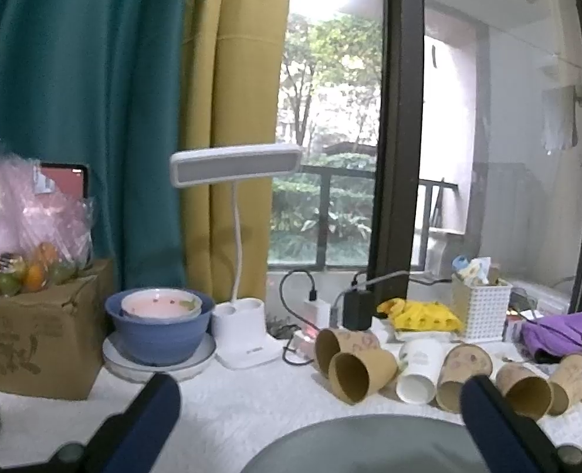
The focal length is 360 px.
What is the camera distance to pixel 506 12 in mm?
736

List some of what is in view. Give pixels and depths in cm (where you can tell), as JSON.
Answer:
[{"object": "brown cup", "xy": [361, 372]}, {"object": "white cup", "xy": [419, 364], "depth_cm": 42.4}]

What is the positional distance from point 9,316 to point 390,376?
0.494 m

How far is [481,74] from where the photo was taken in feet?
2.431

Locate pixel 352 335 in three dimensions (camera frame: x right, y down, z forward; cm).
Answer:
(8.9, 14.3, 50.0)

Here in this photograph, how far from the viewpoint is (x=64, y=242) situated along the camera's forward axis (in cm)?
44.6

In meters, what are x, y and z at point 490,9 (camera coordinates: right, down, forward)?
(0.515, -0.639, 0.720)

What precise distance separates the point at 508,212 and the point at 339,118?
20.80 inches

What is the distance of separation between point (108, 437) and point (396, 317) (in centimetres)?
59.3

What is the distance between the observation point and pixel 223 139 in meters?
0.516

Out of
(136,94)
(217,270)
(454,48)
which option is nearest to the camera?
(136,94)

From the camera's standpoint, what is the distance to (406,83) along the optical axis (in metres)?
0.664

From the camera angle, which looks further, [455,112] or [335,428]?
[455,112]

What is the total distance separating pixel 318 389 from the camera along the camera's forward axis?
46.0 cm

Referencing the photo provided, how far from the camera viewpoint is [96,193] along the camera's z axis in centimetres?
53.9

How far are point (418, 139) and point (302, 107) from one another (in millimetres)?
242

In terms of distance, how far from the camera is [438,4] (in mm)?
682

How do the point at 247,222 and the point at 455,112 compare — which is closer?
the point at 247,222
